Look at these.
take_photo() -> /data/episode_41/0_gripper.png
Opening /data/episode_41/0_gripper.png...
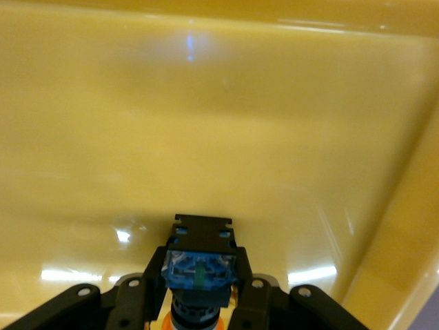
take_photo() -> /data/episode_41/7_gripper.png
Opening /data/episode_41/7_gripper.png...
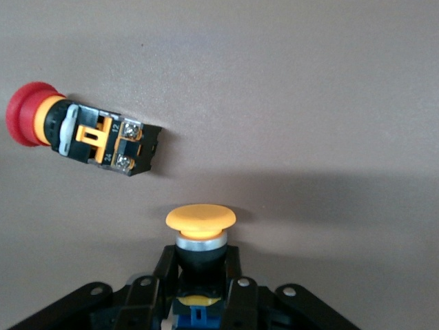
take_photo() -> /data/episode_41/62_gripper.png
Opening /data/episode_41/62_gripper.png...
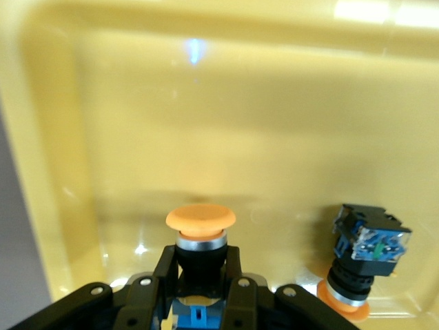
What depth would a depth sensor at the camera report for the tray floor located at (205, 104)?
15.4cm.
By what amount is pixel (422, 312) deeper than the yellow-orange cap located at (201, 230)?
9.5cm.
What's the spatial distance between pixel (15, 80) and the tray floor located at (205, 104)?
9.1cm.
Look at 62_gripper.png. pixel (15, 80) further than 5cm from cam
Yep.
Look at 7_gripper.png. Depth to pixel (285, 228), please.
16.7cm.
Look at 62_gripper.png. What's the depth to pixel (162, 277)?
12.3cm.
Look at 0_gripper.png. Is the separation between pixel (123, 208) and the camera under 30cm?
Yep.
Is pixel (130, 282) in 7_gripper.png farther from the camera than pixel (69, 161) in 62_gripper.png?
Yep.
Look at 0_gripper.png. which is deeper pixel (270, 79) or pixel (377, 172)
Pixel (377, 172).
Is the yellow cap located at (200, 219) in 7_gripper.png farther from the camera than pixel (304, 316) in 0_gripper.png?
Yep.
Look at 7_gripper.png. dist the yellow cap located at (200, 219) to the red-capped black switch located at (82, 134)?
7.8cm.
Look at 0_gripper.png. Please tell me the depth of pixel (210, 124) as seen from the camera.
12.5cm.
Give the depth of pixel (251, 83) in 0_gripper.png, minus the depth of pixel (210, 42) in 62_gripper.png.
-2.3cm.
